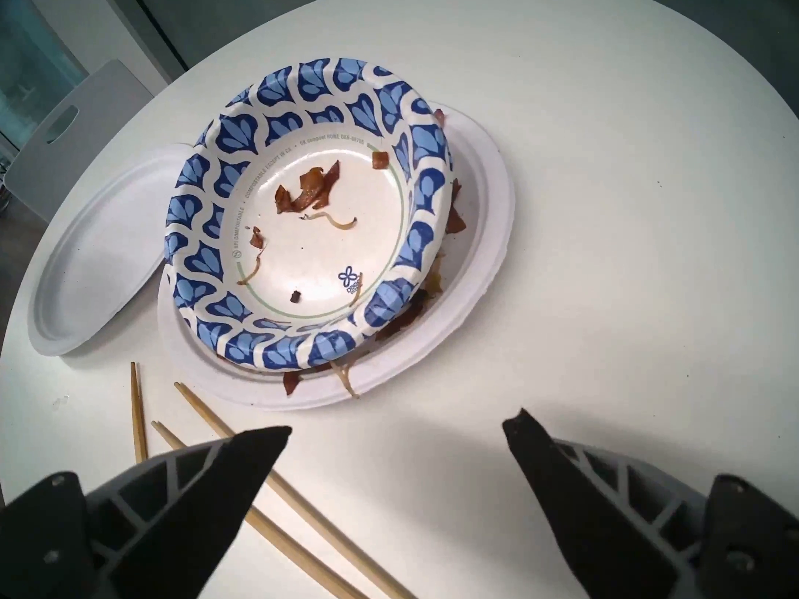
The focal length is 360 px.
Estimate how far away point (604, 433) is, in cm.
15.5
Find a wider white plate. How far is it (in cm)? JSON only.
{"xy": [473, 252], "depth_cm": 19.4}
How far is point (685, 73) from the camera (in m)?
0.239
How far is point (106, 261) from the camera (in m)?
0.330
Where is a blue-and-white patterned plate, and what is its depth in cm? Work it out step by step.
Position in the image: (315, 113)
Edge pixels: (196, 335), (418, 93)
Size in the image = sqrt((418 - 196)**2 + (335 - 93)**2) = 328 px
Physical size ~ 17.5 cm
Depth = focal length * physical size / size in the image = 360 * 17.5 / 328 = 19.2 cm
